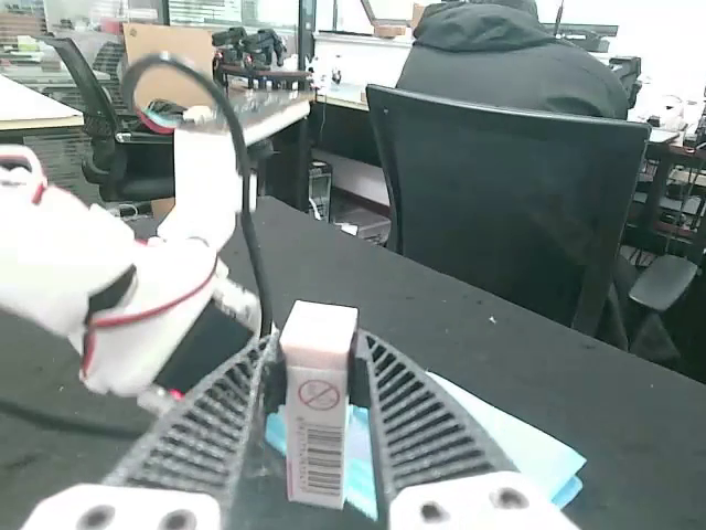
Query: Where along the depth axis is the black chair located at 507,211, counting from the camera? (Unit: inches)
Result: Around 27.9in.
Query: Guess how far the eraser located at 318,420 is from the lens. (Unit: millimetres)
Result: Depth: 133mm.
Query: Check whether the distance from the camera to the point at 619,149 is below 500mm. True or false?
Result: False
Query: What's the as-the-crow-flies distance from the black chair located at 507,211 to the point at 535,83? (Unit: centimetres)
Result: Straight line: 19.2cm.
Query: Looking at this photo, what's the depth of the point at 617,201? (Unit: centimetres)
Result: The depth is 63.4cm.
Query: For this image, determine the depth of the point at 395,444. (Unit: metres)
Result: Its depth is about 0.090m.
